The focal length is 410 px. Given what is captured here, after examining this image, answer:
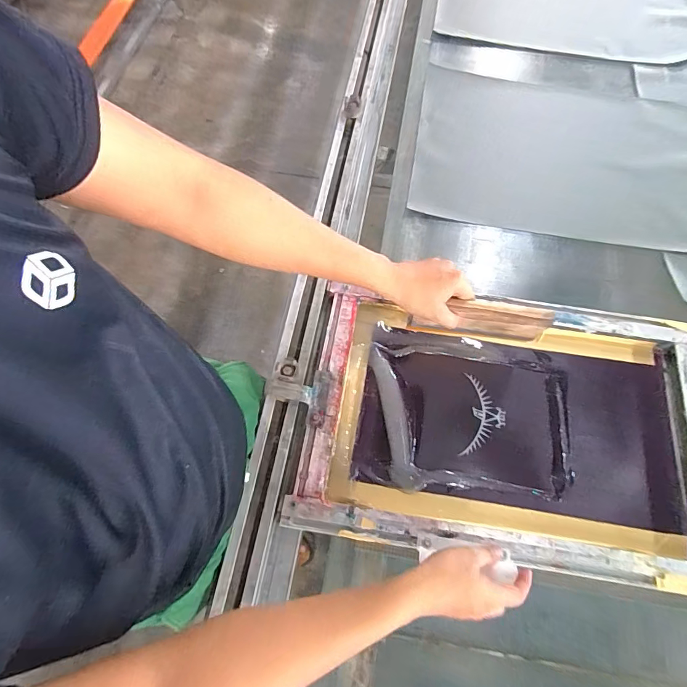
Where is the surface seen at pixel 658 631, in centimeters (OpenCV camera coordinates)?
(40.1, 36.6, 49.5)

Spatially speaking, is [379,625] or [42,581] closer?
[42,581]

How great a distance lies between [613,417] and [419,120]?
69.1 centimetres

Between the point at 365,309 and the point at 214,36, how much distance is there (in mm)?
2149

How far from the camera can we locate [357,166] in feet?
2.700

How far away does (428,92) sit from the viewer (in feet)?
2.999

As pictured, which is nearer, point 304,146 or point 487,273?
point 487,273

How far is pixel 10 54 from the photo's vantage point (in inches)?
9.00

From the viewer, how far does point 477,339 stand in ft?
2.162

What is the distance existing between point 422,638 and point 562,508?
0.252 metres

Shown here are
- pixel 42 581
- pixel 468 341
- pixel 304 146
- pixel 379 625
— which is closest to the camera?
pixel 42 581

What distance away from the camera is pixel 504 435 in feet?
1.956

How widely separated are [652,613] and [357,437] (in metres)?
0.445

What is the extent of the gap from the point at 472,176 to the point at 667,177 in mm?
368

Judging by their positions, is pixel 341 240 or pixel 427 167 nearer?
pixel 341 240

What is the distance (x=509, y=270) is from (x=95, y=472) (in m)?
0.672

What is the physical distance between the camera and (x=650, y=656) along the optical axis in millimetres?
481

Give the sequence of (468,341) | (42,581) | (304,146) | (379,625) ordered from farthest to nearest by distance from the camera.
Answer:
1. (304,146)
2. (468,341)
3. (379,625)
4. (42,581)

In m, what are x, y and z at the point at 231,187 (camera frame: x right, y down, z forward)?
(-0.103, -0.145, 0.393)

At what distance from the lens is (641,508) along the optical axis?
0.543 metres

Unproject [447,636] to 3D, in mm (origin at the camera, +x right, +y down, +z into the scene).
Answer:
(129, 363, 493)

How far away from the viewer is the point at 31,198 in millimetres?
223

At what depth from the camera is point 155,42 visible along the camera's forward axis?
206.3cm
